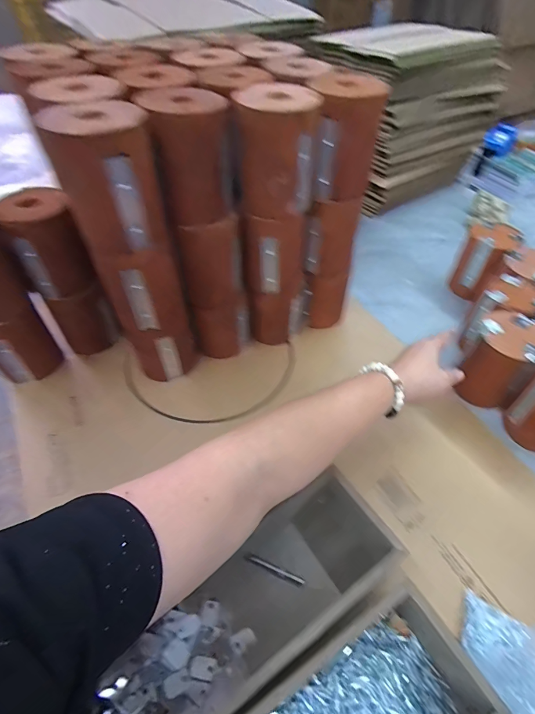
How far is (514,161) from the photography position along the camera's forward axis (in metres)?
0.84

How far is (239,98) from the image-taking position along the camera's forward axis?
1.173 ft

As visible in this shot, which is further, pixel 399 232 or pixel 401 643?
pixel 399 232

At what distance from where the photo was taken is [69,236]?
40.9 cm

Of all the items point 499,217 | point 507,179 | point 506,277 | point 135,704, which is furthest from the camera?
point 507,179

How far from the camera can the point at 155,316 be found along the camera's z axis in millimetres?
428

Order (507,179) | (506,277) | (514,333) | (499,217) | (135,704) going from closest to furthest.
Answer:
(135,704)
(514,333)
(506,277)
(499,217)
(507,179)

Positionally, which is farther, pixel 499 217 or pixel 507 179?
pixel 507 179

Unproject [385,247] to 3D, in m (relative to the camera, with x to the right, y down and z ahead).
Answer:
(0.218, -0.200, 0.687)

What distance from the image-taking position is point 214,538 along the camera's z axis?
9.29 inches

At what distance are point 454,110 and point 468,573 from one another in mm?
795

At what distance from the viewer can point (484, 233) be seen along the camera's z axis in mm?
560

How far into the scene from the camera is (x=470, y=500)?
421 mm

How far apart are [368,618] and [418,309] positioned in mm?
458

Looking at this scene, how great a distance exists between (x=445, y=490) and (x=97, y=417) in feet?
1.42

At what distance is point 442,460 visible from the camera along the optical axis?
17.45 inches

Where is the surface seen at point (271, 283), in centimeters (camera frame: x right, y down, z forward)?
(0.6, -9.2, 47.3)

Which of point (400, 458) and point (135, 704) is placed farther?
point (400, 458)

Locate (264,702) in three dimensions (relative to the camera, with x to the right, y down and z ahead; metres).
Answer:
(-0.002, 0.237, 0.246)

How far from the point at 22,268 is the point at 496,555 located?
2.027ft

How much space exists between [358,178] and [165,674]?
0.52 m

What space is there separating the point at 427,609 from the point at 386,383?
0.19 m

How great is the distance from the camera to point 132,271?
0.37 meters
